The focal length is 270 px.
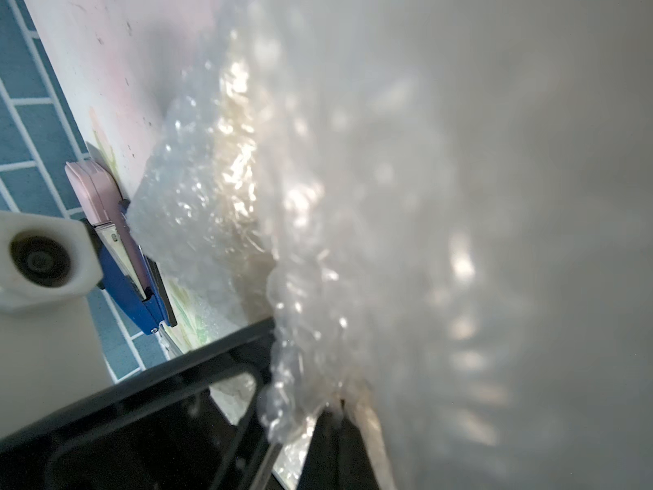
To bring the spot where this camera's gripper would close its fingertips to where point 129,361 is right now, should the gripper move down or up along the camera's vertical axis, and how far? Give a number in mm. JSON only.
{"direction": "down", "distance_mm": 139}

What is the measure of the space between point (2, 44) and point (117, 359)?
1.378 feet

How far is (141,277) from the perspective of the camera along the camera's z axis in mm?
298

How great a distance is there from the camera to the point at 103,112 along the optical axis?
0.220 meters

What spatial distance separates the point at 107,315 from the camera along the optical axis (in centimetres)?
43.3

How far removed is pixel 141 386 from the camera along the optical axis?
2.83 inches

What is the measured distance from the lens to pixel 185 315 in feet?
0.939

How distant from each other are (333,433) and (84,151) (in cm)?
46.5

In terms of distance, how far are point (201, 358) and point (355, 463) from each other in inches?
1.92

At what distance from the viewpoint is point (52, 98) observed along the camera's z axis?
0.335 m

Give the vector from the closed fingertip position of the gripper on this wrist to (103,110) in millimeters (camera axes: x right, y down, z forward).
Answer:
(-176, -151, 123)

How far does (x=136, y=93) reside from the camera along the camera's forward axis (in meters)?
0.158

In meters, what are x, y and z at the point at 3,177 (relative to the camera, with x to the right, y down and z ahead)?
(-0.386, -0.075, 0.327)

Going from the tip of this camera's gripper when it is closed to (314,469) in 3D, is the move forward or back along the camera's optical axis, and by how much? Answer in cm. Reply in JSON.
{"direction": "back", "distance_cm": 3.0}

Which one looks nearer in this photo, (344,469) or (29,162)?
(344,469)

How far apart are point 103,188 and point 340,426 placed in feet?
1.044

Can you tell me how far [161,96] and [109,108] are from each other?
0.111 metres

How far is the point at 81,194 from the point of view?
11.41 inches

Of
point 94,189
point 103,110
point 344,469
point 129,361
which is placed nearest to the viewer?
point 344,469

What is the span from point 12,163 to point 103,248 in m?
0.193

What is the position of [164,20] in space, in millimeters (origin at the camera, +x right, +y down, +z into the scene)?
(-63, -81, 108)

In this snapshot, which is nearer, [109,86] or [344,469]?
[344,469]

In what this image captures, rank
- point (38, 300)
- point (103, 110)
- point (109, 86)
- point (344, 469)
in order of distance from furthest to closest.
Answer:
1. point (103, 110)
2. point (109, 86)
3. point (38, 300)
4. point (344, 469)

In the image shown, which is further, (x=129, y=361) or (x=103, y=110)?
(x=129, y=361)

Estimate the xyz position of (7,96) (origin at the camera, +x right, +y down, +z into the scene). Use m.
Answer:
(-0.362, -0.157, 0.312)

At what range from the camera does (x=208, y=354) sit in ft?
0.262

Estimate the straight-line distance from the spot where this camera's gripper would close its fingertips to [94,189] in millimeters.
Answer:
309
